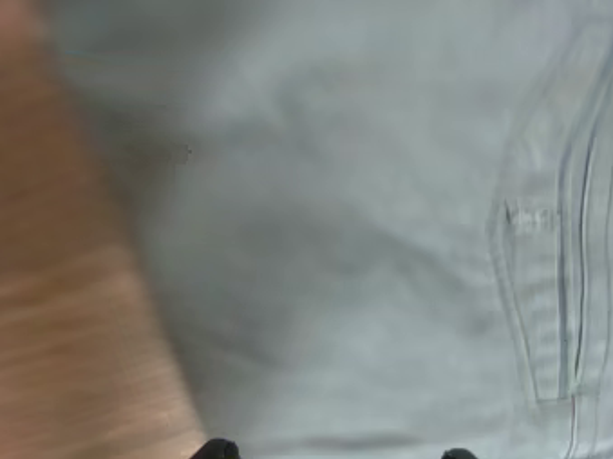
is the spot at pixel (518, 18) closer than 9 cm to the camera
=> No.
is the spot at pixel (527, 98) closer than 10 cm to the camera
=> No.
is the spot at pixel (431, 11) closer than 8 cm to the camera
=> No.
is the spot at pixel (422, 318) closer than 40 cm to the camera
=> Yes.
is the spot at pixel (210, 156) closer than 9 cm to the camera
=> No.
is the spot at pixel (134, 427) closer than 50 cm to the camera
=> Yes.
